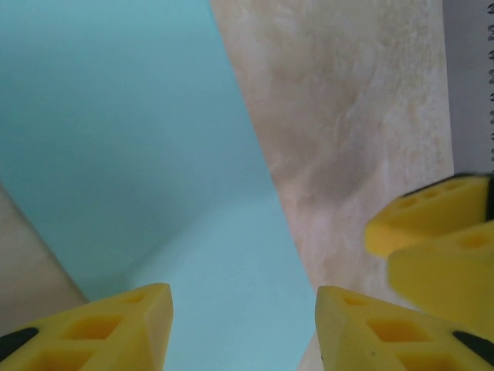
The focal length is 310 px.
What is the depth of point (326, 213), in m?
0.20
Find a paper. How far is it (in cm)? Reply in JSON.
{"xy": [133, 164], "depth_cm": 10.5}
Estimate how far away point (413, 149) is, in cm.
31.3
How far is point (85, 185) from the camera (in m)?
0.09
